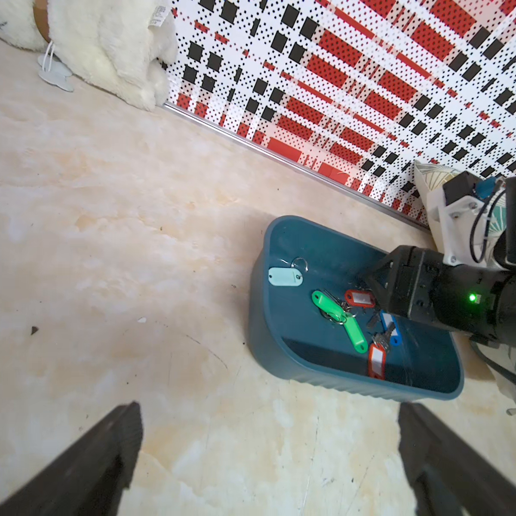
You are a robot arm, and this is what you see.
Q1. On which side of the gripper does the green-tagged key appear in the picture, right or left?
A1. right

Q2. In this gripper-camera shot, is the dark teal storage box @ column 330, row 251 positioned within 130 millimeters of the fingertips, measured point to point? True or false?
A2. false

